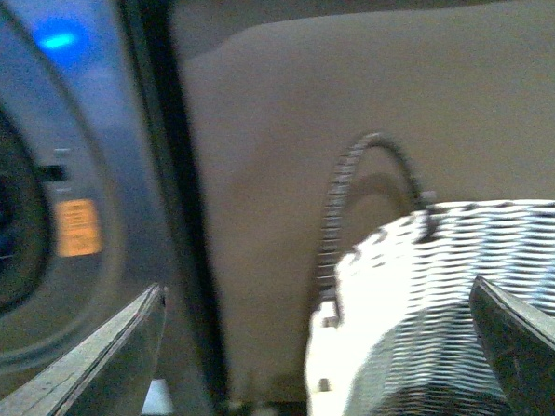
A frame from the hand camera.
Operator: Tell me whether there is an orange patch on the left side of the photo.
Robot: Yes, there is.
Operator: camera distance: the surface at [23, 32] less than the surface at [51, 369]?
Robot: No
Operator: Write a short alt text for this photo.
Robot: A blurry close view of a pale woven basket with a dark handle, beside a large grey-blue object with a round rim.
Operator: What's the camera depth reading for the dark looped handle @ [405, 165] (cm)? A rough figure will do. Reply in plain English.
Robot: It's roughly 29cm from the lens.
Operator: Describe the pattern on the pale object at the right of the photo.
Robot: It has wavy, light and dark horizontal bands that look woven.
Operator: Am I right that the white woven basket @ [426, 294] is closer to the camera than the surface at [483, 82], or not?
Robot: No
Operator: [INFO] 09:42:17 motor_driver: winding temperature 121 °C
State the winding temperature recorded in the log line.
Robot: 121 °C
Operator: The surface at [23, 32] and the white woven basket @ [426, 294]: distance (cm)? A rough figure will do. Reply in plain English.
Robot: Looks like 40cm.
